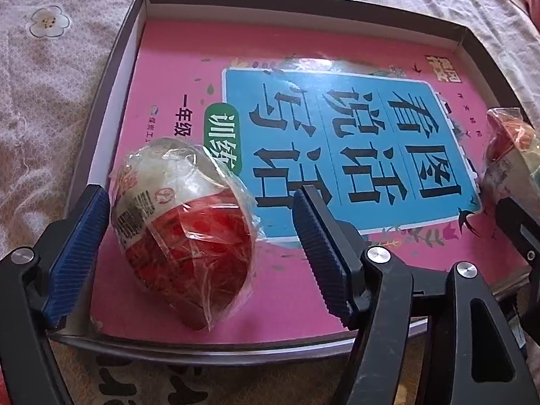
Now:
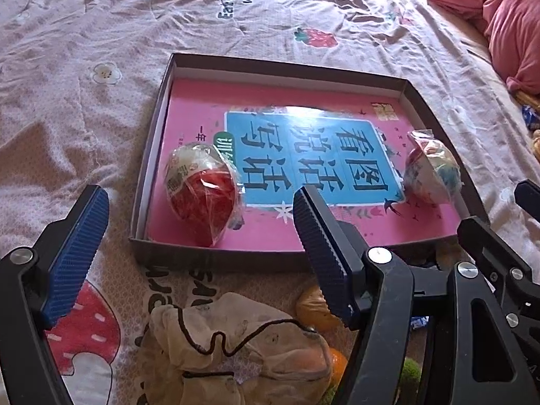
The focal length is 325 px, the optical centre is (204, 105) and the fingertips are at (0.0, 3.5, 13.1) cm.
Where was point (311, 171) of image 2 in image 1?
[361, 169]
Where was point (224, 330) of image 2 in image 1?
out of view
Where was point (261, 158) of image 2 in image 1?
[282, 149]
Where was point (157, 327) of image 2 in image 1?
out of view
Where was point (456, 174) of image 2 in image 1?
out of view
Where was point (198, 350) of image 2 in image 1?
out of view
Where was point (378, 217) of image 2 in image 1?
[452, 241]
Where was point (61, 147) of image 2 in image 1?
out of view
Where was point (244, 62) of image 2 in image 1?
out of view
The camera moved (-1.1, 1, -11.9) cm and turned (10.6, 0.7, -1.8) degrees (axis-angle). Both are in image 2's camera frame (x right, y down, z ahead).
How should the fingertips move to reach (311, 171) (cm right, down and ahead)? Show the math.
Same point in image 1: (361, 169)
Lens distortion: significant, but it mostly cancels in the depth
Corrected for the turn = (361, 169) rotated by (-10.6, -0.7, 1.8) degrees = (362, 239)
Parallax in y = 239 − 171 = 68 px
Pixels from centre = 239 − 105 = 134 px
Depth = (focal length × move down − pixels from centre × move ahead) ÷ parallax = (325 × 1 − 134 × (-11.9)) ÷ 68 = (325 − (-1594.6)) ÷ 68 = 1919.6 ÷ 68 = 28.2 cm
Right of the camera ≈ 9.8 cm
Down from the camera ≈ 6.0 cm
From the fingertips = (right, down, depth) − fingertips = (9.8, 6.0, 28.2) − (0.0, 3.5, 13.1) = (9.8, 2.5, 15.1) cm
Is that point where the fingertips would close? no
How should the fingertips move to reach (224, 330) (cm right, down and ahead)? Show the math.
Same point in image 1: out of view, so can't triangulate
Depth ≈ 13.4 cm
Right of the camera ≈ 1.0 cm
Down from the camera ≈ 11.3 cm
From the fingertips = (right, down, depth) − fingertips = (1.0, 11.3, 13.4) − (0.0, 3.5, 13.1) = (1.0, 7.8, 0.3) cm
Is that point where the fingertips would close? no
